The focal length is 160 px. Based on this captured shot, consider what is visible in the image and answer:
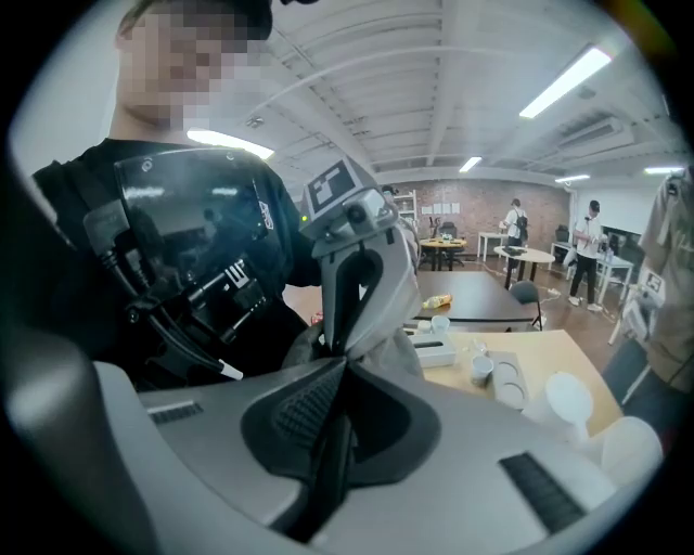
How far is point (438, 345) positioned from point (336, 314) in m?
0.606

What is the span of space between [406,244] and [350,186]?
8.0 centimetres

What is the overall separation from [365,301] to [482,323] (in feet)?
3.145

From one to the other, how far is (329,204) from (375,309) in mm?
115

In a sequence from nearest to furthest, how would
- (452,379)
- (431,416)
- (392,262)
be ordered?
(431,416)
(392,262)
(452,379)

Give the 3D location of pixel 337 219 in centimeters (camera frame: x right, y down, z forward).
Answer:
(-0.9, -5.9, 16.6)

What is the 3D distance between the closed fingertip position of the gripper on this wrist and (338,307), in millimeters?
39

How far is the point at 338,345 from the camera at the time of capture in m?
0.113

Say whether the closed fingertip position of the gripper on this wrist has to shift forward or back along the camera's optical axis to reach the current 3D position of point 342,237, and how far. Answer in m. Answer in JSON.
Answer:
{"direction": "forward", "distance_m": 0.060}

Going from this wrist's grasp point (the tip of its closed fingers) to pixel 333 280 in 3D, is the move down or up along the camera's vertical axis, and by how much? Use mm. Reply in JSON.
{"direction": "up", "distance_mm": 49}

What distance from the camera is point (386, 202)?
147mm

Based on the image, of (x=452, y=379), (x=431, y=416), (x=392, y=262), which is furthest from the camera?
(x=452, y=379)

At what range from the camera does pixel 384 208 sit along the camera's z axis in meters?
0.144

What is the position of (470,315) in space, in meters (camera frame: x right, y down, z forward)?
(0.685, 0.223, 0.769)

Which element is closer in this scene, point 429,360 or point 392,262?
point 392,262

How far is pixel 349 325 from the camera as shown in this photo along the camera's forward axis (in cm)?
11.6

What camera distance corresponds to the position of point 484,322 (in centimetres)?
71.4

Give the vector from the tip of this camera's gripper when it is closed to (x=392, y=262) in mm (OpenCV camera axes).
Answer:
(42, -63, 17)

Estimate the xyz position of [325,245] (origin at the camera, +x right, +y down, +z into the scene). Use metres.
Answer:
(-0.023, -0.034, 0.181)

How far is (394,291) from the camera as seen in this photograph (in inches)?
4.43

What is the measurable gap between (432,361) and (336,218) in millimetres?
608

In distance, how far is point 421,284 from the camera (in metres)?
1.217

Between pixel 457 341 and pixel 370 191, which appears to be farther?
pixel 457 341

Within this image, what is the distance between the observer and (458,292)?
1.030m

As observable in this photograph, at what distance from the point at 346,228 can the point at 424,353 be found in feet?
1.883

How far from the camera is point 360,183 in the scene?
14.4cm

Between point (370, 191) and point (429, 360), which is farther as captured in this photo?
point (429, 360)
